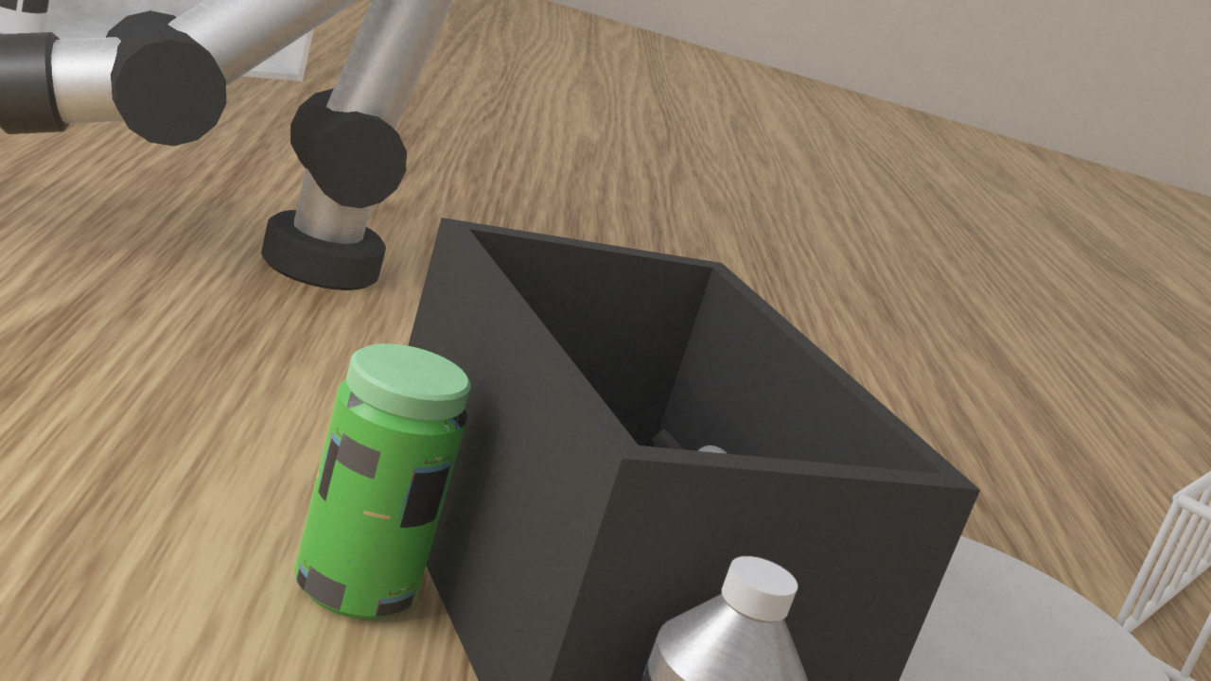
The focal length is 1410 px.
1. Verify: the jar at (382, 480) has smaller depth from the camera than the spot at pixel (539, 194). (yes/no)
yes
2. Verify: the spot at pixel (464, 597) has smaller depth from the camera than the spot at pixel (903, 57). (yes/no)
yes
3. Verify: the spot at pixel (622, 62) has smaller depth from the camera than the spot at pixel (704, 173). (yes/no)
no
4. Verify: the spot at pixel (684, 630) has smaller depth from the camera than the spot at pixel (756, 410). (yes/no)
yes
5. Using depth, how far is the jar at (382, 480) from the spot at pixel (684, 630)?
about 19 cm
6. how far between the spot at pixel (903, 57) and the spot at pixel (704, 173)
about 147 cm
